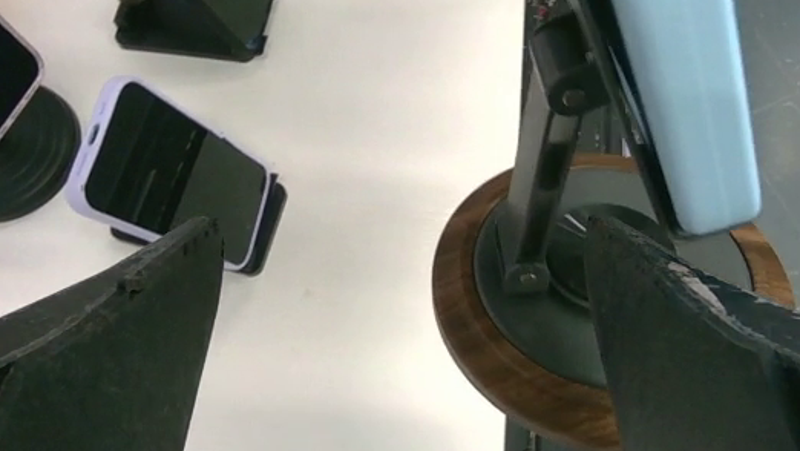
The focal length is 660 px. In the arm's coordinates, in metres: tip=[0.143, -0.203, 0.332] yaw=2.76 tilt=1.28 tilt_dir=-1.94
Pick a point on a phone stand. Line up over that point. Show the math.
Phone stand: at (275, 206)
Where the gripper would land: (418, 361)
Gap right in the picture: about -0.102 m
Gap up in the picture: about 0.107 m
Picture right, in the arm's axes = (cos(yaw), sin(yaw)) = (cos(2.76), sin(2.76)) = (-0.928, 0.372)
Picture up, in the arm's axes = (-sin(yaw), cos(yaw)) = (-0.372, -0.928)
Move = gap right * picture right + gap up * picture up = -0.102 * (-0.928, 0.372) + 0.107 * (-0.372, -0.928) = (0.055, -0.137) m
New position = tip + move = (0.143, -0.203) + (0.055, -0.137) = (0.198, -0.340) m
Length of the move = sqrt(0.055^2 + (-0.137)^2) = 0.148 m
Lined up already (within 0.02 m)? 0.148 >= 0.02, so no
